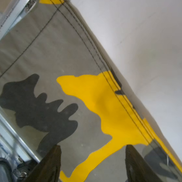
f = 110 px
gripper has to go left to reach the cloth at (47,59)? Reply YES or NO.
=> YES.
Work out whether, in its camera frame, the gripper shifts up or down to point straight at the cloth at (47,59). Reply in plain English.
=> To point right at the cloth at (47,59), the image-frame shift for the gripper is up.
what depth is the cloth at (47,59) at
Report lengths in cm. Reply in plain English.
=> From the viewpoint of this photo, the cloth at (47,59) is 13 cm away.
